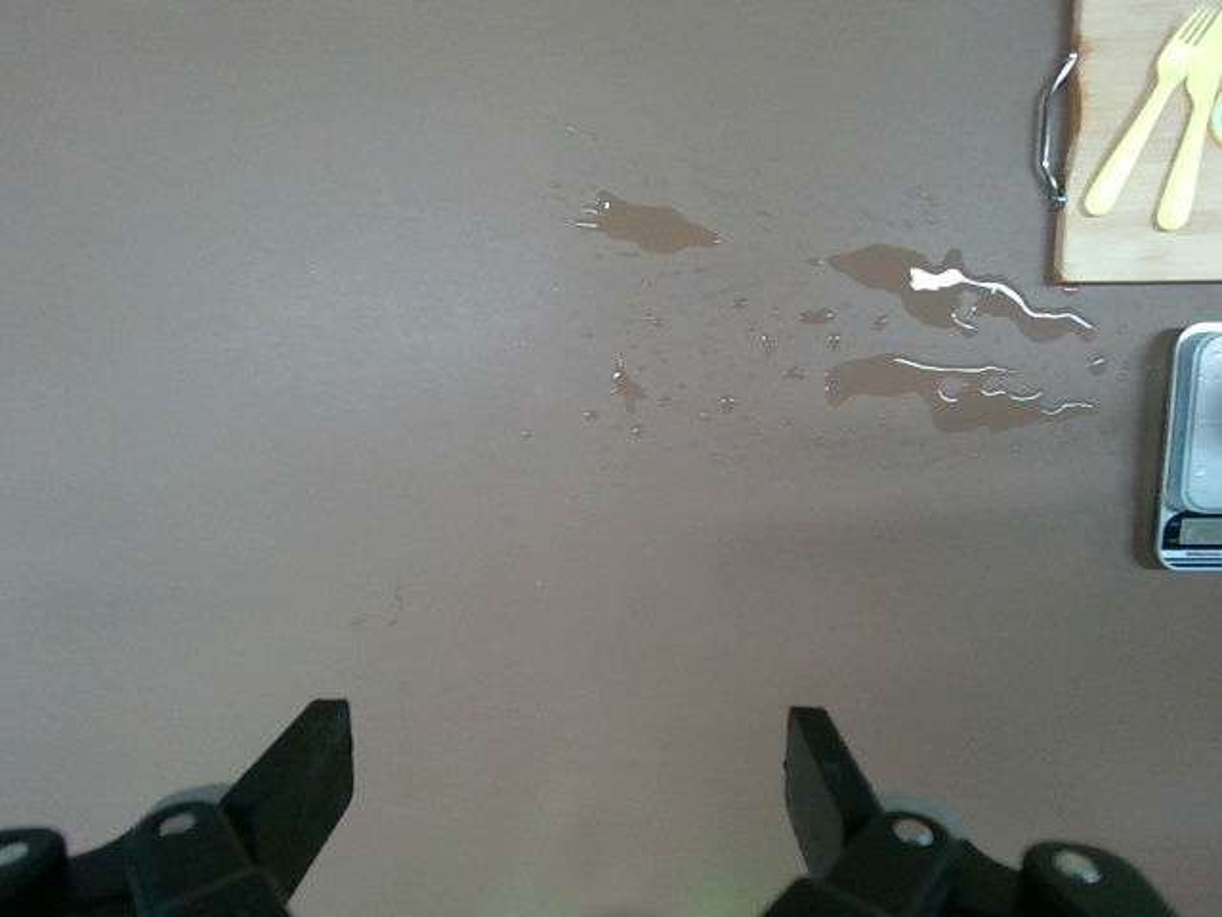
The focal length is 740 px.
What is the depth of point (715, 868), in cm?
69.2
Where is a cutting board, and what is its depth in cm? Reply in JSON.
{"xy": [1121, 247], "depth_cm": 58.0}
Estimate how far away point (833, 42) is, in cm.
58.1
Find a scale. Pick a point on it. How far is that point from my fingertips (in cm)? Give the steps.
Where the fingertips would meet: at (570, 746), depth ≈ 16.4 cm
Scale: at (1190, 497), depth ≈ 58.9 cm
Ahead = object depth − fingertip depth = 58.9 − 16.4 = 42.5 cm
Right of the fingertips ≈ 47.1 cm
Down from the fingertips ≈ -3.7 cm
Total distance = √(ahead² + right² + down²) = √(42.5² + 47.1² + (-3.7)²) = 63.5 cm
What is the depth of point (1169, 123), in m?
0.564
